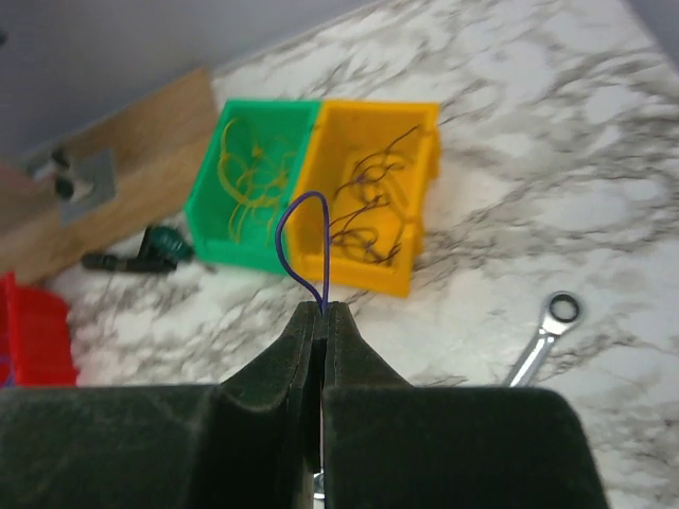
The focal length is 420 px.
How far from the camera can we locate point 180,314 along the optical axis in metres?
0.485

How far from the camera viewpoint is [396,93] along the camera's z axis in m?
0.506

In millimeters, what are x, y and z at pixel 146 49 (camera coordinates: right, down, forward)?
(-274, -291, 578)

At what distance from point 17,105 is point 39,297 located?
32.0 centimetres

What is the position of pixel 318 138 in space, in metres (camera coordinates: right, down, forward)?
(-0.023, -0.117, 0.411)

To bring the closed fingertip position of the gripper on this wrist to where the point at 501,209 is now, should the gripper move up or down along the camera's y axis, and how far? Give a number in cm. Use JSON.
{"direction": "up", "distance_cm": 6.7}

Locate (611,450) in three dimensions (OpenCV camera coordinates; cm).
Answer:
(21.3, 15.3, 32.5)

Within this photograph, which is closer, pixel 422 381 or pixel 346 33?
pixel 422 381

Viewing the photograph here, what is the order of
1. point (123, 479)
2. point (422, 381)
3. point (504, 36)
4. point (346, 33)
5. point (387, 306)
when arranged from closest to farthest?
point (123, 479) < point (422, 381) < point (387, 306) < point (504, 36) < point (346, 33)

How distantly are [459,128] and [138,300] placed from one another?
17.02 inches

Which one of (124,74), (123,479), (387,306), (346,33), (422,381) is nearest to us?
(123,479)

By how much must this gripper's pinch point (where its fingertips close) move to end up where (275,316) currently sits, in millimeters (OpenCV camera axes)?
(-66, 45, 300)

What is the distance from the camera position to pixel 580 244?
1.263 feet

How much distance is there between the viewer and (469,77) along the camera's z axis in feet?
1.586

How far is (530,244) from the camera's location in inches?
15.67

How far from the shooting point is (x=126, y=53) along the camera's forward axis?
1.890 feet

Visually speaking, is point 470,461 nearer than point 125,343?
Yes

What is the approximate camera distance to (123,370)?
48.1 centimetres

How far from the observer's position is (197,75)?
604 millimetres

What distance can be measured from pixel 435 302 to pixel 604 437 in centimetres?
17.3

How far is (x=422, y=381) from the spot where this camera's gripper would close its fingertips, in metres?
0.265

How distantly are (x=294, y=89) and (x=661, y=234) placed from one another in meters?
0.447

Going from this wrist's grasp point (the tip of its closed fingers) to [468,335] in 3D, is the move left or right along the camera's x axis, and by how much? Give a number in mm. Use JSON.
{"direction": "right", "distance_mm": 123}

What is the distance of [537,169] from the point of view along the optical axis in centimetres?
42.2

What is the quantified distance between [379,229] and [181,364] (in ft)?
0.867

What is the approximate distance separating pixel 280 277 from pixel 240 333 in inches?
2.95

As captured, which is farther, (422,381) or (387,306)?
(387,306)
